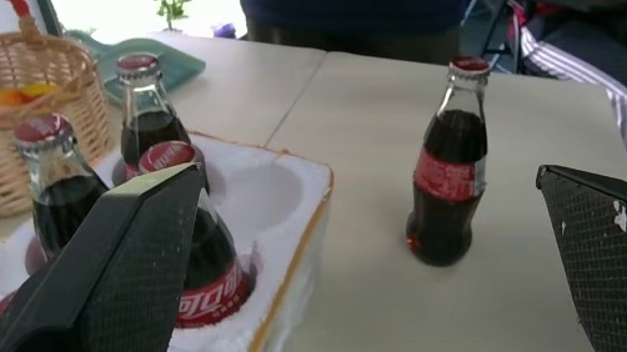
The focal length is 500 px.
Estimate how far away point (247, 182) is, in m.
0.36
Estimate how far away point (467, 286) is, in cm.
39.3
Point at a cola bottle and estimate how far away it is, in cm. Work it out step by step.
Pixel: (449, 179)
Endpoints: (420, 156), (484, 165)
Apparent size = √((484 − 420)² + (165 − 156)²) = 65 px
Real size ≈ 4.7 cm
Depth = focal length × real size / apparent size = 500 × 4.7 / 65 = 36.2 cm
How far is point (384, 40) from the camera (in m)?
0.84
